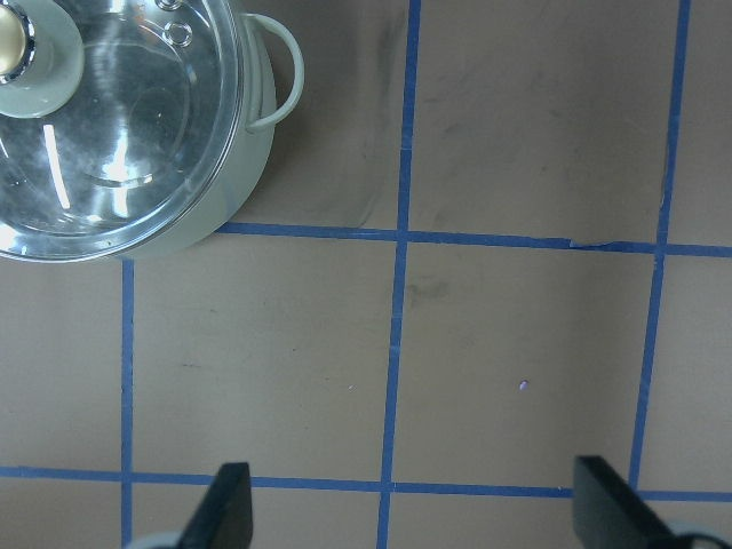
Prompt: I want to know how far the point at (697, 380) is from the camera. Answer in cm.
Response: approx. 49cm

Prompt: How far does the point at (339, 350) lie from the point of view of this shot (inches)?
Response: approx. 19in

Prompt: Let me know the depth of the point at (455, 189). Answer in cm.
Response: approx. 47cm

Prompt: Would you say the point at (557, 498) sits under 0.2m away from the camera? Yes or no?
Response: no

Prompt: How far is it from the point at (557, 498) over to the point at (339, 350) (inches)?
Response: approx. 10in

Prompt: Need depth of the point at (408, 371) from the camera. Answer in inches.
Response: approx. 19in

